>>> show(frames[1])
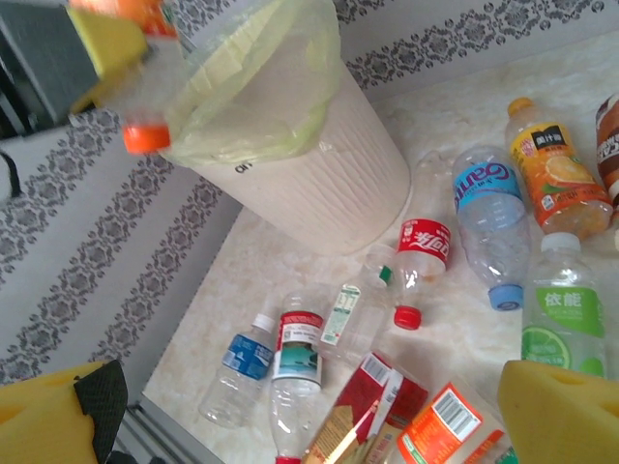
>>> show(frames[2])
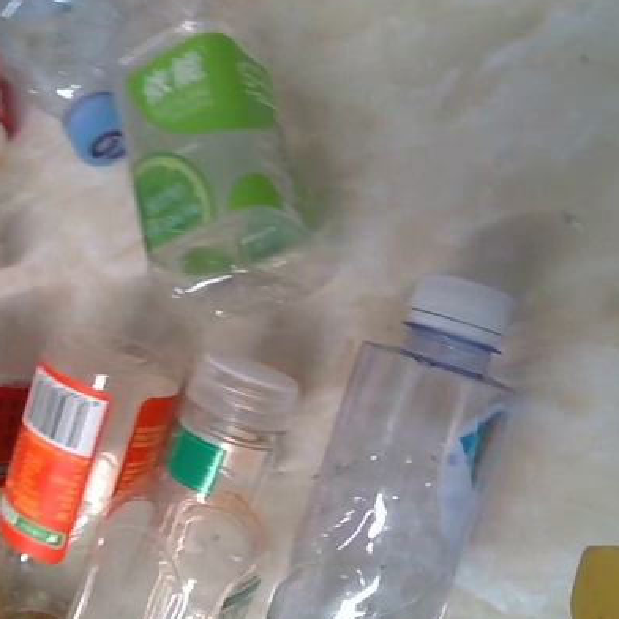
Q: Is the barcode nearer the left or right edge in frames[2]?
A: left
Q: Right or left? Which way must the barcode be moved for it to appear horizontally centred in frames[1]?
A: left
